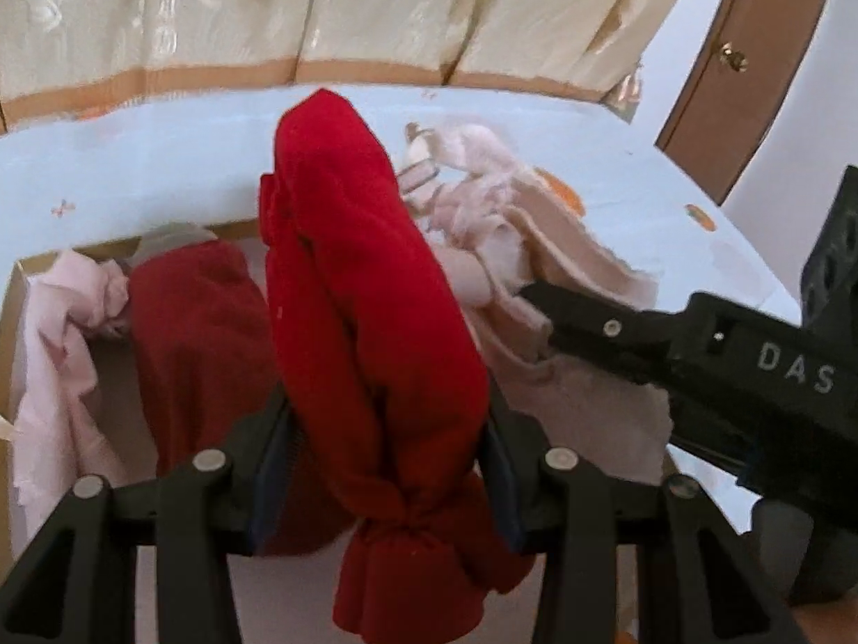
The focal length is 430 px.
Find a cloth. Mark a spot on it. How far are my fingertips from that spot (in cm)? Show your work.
Where the fingertips would meet: at (385, 382), depth ≈ 13.1 cm
Cloth: at (384, 374), depth ≈ 9.0 cm
Forward = object depth − fingertip depth = 9.0 − 13.1 = -4.1 cm
Right of the fingertips ≈ 0.0 cm
Down from the fingertips ≈ -1.2 cm
Total distance = √(forward² + right² + down²) = √((-4.1)² + 0.0² + (-1.2)²) = 4.3 cm
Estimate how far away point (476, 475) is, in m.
0.09
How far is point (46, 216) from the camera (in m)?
0.23
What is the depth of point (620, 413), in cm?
11.4
